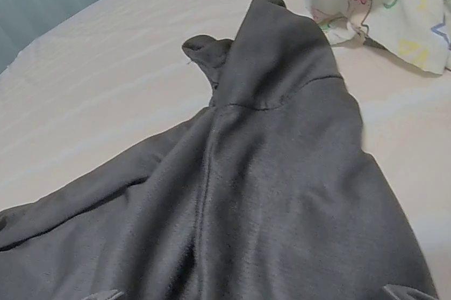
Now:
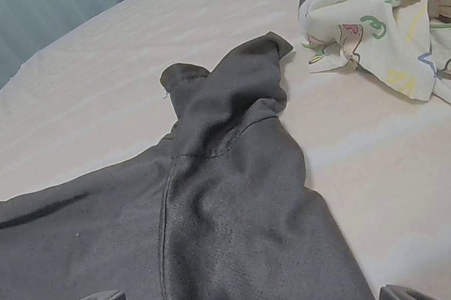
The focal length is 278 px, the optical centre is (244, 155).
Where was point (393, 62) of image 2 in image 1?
[405, 32]
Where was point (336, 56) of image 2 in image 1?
[343, 29]
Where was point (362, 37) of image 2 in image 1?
[371, 8]
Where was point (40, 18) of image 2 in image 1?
[38, 6]
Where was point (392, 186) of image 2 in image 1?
[407, 161]
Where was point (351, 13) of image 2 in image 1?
out of view
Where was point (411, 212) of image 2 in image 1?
[429, 188]
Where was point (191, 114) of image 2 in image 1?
moved
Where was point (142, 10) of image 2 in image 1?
out of view
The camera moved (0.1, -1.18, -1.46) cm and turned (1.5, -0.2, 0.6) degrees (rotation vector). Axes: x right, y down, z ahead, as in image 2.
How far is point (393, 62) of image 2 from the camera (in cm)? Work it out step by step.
Same point in image 1: (405, 32)
Lens distortion: too large to triangulate
Estimated depth: about 16.7 cm
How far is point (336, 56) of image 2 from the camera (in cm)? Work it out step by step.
Same point in image 1: (343, 29)
Lens distortion: too large to triangulate
Estimated depth: about 21.4 cm
